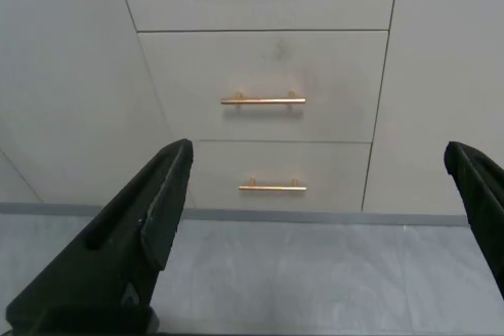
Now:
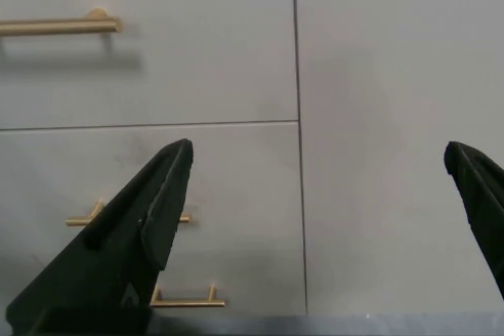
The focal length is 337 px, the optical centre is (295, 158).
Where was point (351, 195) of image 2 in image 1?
[413, 92]
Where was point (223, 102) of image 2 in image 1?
[343, 15]
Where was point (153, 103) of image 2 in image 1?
[298, 15]
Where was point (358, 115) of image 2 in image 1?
[426, 28]
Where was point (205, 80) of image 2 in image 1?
out of view
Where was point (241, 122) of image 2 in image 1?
[351, 31]
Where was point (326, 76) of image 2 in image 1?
out of view
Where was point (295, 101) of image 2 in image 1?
[388, 16]
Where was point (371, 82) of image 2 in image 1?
[438, 4]
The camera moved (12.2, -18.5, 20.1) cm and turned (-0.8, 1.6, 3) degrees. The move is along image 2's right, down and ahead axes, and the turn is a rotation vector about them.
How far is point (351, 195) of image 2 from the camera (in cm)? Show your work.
Match in image 1: (413, 92)
Lens distortion: small
With the camera's turn undone = (413, 92) rotated by (0.8, -1.6, -3) degrees = (399, 82)
Parallax in y = 82 − 195 = -113 px
Pixels from centre = 82 − 158 = -76 px
Depth = (focal length × move down − pixels from centre × move ahead) ÷ parallax = (337 × (-18.5) − (-76) × 20.1) ÷ (-113) = (-6234.5 − (-1527.6)) ÷ (-113) = -4706.9 ÷ (-113) = 41.7 cm
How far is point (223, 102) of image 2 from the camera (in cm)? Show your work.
Match in image 1: (343, 15)
Lens distortion: small
With the camera's turn undone = (343, 15) rotated by (0.8, -1.6, -3) degrees = (326, 8)
Parallax in x = 326 − 223 = 103 px
Pixels from centre = 326 − 295 = 31 px
Depth = (focal length × move right − pixels from centre × move ahead) ÷ parallax = (337 × 12.2 − 31 × 20.1) ÷ 103 = (4111.4 − 623.1) ÷ 103 = 3488.3 ÷ 103 = 33.9 cm
